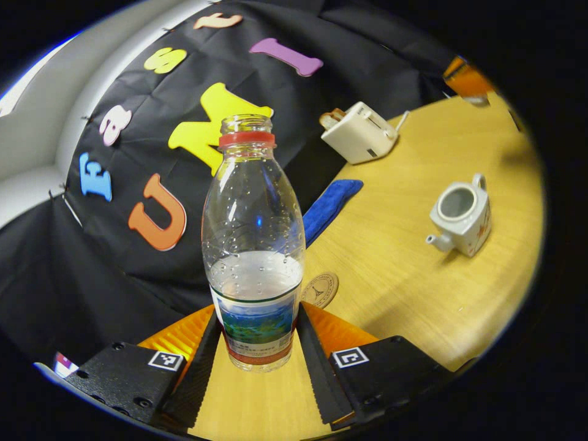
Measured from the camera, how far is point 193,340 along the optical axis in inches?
3.10

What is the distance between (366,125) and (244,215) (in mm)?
489

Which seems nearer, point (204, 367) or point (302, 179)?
point (204, 367)

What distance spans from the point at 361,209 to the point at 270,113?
0.439 metres

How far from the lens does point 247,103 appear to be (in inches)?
20.57

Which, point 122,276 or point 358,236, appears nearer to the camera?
point 358,236

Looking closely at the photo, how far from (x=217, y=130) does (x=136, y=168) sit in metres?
0.371

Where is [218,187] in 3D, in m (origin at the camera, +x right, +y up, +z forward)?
(-0.038, 0.019, 0.093)

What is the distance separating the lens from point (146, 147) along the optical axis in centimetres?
52.5

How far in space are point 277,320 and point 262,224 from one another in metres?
0.066

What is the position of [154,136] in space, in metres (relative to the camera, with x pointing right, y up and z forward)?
(-0.489, 0.360, 0.514)

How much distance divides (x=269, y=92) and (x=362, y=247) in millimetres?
604

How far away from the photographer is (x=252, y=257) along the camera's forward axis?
9.1cm

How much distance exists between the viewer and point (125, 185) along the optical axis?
55.0 cm

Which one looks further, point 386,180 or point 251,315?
point 386,180

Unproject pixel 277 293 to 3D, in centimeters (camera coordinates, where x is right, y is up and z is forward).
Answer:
(-0.8, -4.4, 9.7)

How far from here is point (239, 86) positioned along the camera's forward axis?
50.3 centimetres

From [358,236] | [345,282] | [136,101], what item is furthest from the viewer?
[136,101]

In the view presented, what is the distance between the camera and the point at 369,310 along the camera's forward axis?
0.680 ft

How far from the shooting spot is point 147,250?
58.5 cm

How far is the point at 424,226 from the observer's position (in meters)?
0.231

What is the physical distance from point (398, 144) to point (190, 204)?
0.678 m

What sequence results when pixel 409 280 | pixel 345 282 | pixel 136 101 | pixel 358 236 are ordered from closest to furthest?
pixel 409 280, pixel 345 282, pixel 358 236, pixel 136 101
